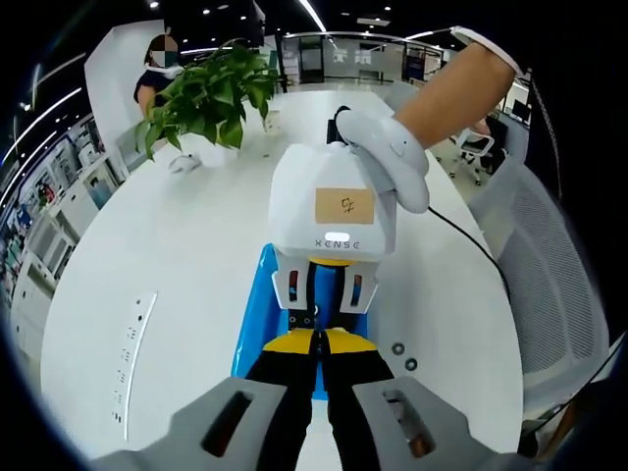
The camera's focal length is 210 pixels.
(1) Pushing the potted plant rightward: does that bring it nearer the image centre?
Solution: yes
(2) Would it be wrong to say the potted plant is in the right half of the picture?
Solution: yes
